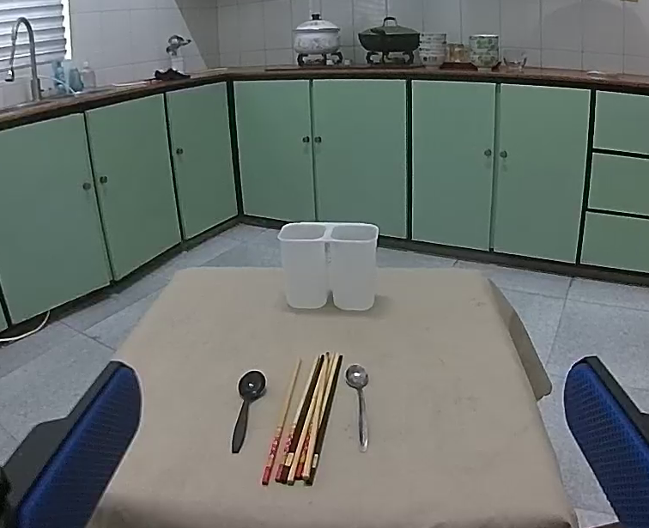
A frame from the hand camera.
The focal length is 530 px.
distance camera point (603, 346)
Tell me briefly.
The photo places point (603, 346) at a depth of 5.0 ft.

Check which of point (113, 281) and point (240, 131) is farther from the camera. Use a full sentence.
When point (113, 281) and point (240, 131) are compared by camera distance, the farther is point (240, 131).

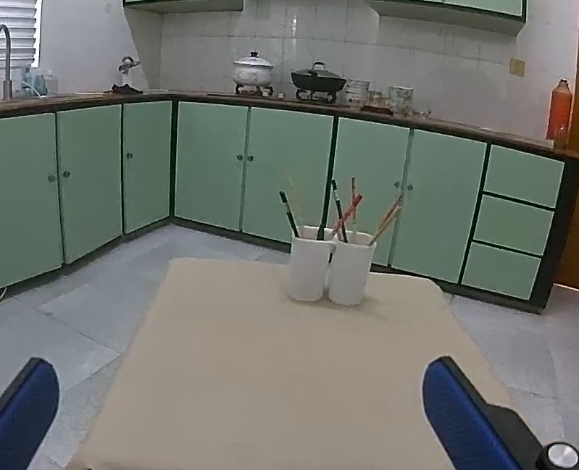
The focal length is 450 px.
distance camera point (193, 266)
Tell me briefly.
The photo places point (193, 266) at a depth of 3.0 ft.

Check which of point (296, 394) and point (303, 92) is farther from the camera. Use a full sentence.
When point (296, 394) and point (303, 92) are compared by camera distance, the farther is point (303, 92).

